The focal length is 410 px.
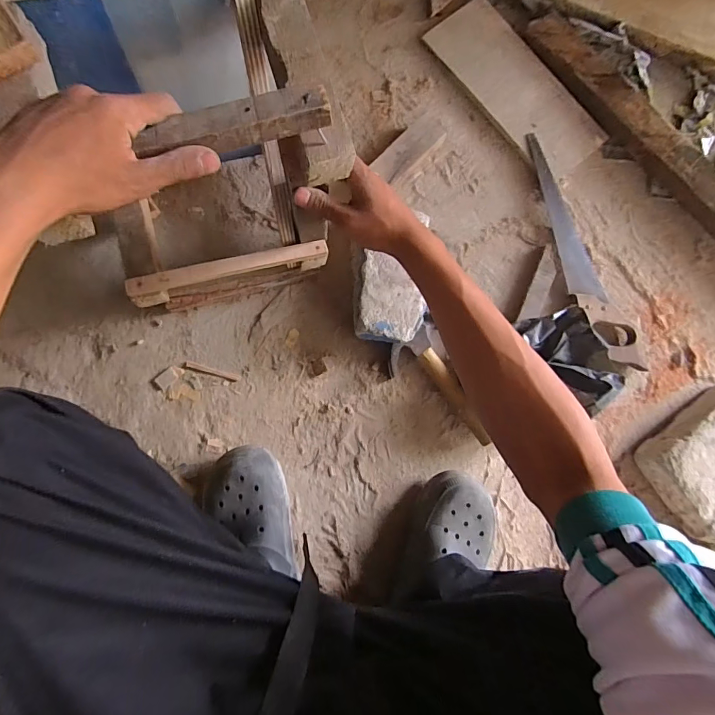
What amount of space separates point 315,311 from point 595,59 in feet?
2.112

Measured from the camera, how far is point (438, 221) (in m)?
0.697

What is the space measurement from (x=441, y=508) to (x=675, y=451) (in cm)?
35.9

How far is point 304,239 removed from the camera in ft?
1.834

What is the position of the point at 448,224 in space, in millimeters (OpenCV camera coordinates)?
(155, -230, 697)

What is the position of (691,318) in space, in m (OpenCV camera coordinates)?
(0.565, -0.070, 0.726)

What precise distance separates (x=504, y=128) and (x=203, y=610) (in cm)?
79.6

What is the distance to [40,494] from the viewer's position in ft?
0.823

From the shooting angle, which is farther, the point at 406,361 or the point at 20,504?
the point at 406,361

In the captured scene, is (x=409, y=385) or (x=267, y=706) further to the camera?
(x=409, y=385)

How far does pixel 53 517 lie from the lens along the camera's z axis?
255mm

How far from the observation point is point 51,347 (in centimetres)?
60.8

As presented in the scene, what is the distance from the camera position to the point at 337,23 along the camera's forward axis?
0.697 metres

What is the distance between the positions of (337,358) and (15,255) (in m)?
0.460

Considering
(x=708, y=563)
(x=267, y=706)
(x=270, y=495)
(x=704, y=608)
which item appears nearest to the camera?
(x=704, y=608)

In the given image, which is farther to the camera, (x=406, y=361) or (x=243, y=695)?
(x=406, y=361)

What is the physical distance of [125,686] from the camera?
28.7cm

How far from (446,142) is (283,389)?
0.510 meters

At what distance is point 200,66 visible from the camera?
42.7cm

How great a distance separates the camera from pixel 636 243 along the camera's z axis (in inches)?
28.56

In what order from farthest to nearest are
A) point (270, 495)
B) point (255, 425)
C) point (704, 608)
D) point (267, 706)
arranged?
1. point (255, 425)
2. point (270, 495)
3. point (267, 706)
4. point (704, 608)

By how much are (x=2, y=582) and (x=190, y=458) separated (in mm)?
377

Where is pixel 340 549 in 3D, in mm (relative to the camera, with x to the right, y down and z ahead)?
(-27, 280, 629)
